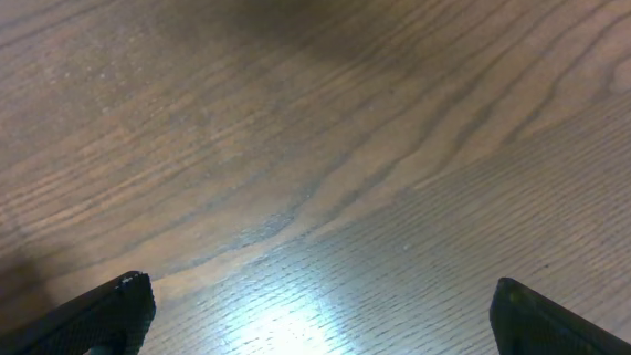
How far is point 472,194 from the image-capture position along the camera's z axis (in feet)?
0.773

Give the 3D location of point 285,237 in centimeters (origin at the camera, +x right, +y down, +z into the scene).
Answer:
(-1.9, 3.9, 23.6)

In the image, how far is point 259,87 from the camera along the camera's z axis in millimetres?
227

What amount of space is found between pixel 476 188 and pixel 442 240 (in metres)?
0.041

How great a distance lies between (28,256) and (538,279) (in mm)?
340

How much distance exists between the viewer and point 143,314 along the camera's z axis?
0.313ft

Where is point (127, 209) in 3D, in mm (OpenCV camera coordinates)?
(-122, 21, 233)

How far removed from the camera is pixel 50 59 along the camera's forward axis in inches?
8.79

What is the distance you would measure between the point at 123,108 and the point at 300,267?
152 millimetres

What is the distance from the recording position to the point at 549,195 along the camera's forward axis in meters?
0.237

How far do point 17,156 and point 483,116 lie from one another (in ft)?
0.990

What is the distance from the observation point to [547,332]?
0.073m

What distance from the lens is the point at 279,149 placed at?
23.1 cm

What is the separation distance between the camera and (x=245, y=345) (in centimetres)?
24.2

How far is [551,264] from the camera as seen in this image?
24.1 centimetres

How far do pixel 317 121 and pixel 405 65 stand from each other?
66 millimetres

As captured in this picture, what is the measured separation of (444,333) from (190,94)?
231mm

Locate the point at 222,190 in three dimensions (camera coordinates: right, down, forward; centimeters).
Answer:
(-6.0, 0.9, 23.3)
